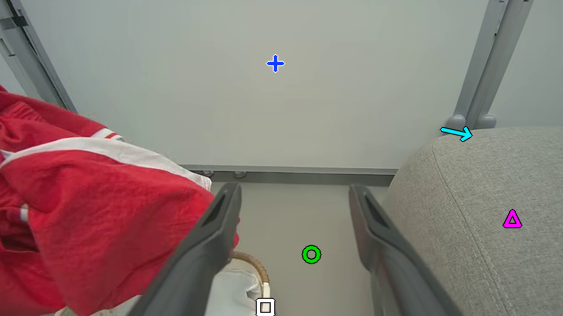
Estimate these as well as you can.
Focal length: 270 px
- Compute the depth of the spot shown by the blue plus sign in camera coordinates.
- 596mm
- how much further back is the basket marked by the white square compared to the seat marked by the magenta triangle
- 128mm
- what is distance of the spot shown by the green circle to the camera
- 605mm
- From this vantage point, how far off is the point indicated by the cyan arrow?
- 357mm
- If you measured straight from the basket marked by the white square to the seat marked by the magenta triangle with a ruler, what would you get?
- 302mm
